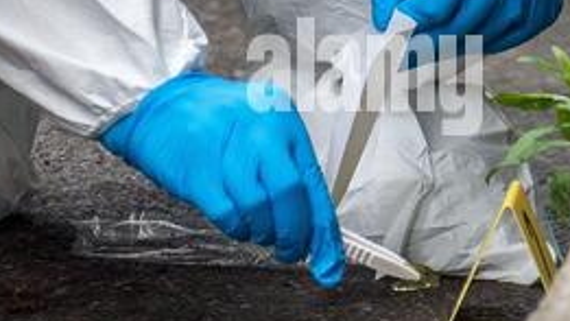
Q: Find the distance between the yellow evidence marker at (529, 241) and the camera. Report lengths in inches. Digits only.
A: 59
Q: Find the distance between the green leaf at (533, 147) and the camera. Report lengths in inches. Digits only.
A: 62
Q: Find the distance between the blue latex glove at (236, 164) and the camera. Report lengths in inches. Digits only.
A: 55
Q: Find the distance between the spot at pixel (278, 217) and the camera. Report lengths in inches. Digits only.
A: 55
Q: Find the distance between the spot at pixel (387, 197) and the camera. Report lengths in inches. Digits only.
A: 64
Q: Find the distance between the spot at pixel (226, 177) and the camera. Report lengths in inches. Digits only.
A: 55
